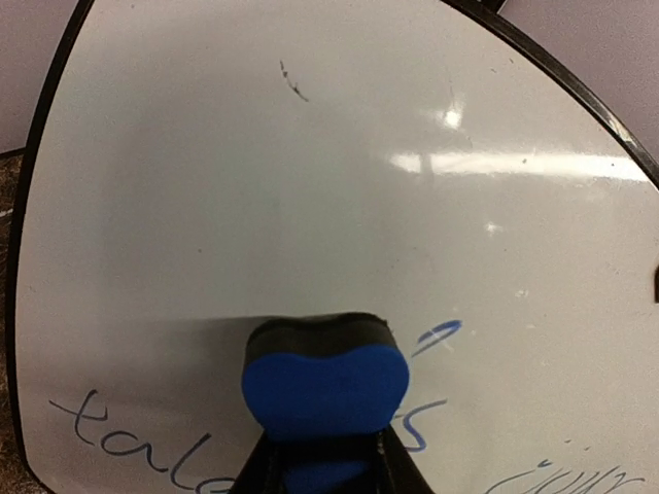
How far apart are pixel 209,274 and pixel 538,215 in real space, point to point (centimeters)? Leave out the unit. 8.7
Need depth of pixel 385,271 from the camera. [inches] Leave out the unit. 3.4
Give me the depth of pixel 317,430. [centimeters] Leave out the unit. 7.8
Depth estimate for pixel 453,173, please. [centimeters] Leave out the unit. 7.9
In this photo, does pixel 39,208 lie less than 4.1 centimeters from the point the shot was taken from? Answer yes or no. no
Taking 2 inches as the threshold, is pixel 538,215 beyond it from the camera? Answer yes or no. yes
